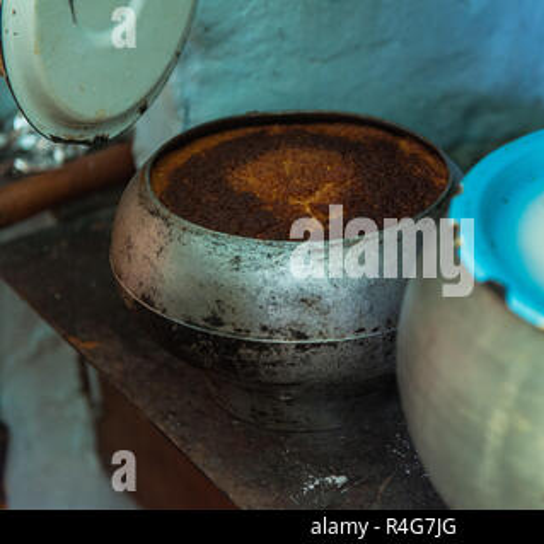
Prompt: Do you know how wide the large aluminium pot seen at (261, 304) is (mm)?
Response: 229

Prompt: Okay, the large aluminium pot seen at (261, 304) versus the aluminium pot rim seen at (297, 120): which one's closer to the camera?
Response: large aluminium pot

Prompt: how long is the aluminium pot rim seen at (297, 120)
[mm]
Response: 251

